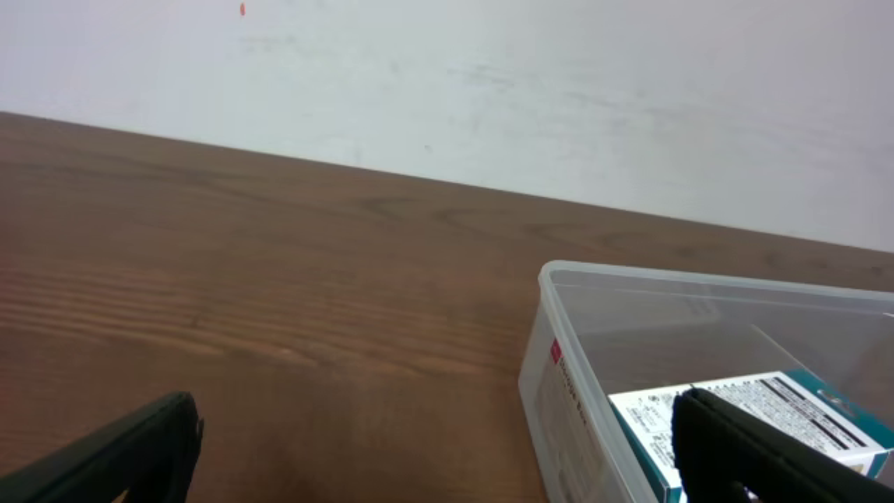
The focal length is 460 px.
How far ahead of the fingertips, along the approach axis, is the box located at (x=640, y=329), in cm? Reply in plain English.
=> 20.2 centimeters forward.
Left or right: where is the box located at (x=640, y=329) relative to the jaws? Reply in plain English.
=> Right!
